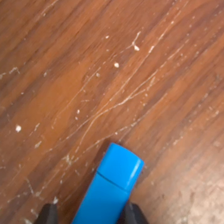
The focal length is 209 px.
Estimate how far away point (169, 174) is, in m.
0.10
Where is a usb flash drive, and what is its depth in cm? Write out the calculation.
Location: (110, 178)
Edges: (84, 198), (119, 215)
Apparent size = sqrt((119 - 84)**2 + (215 - 198)**2) = 39 px
True size ~ 1.7 cm
Depth = focal length * true size / apparent size = 209 * 1.7 / 39 = 9.1 cm
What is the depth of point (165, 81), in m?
0.10
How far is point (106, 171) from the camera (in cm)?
9.7
